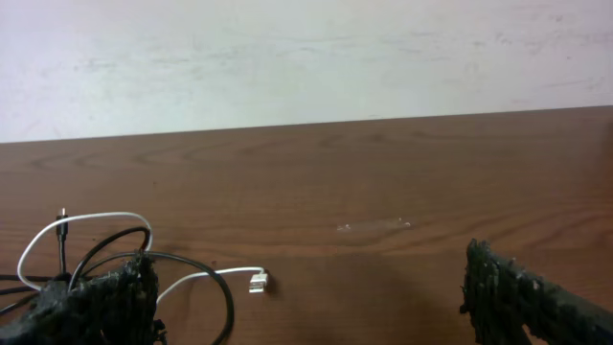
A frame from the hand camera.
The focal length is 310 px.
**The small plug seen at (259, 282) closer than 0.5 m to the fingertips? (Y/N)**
Y

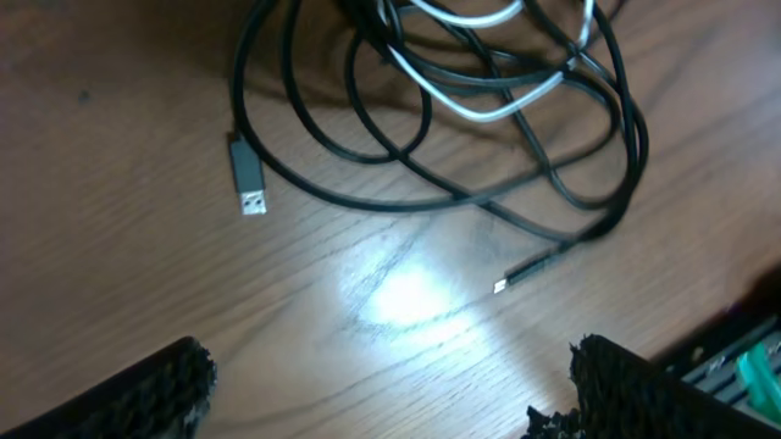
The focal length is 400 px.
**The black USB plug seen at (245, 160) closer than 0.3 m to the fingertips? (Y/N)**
Y

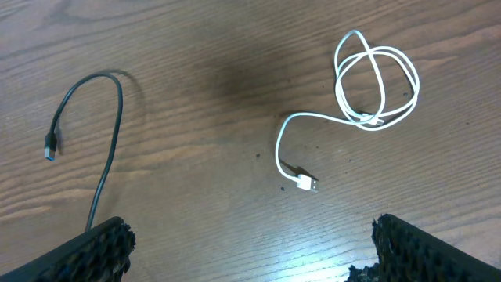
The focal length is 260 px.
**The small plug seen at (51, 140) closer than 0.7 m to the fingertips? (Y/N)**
Y

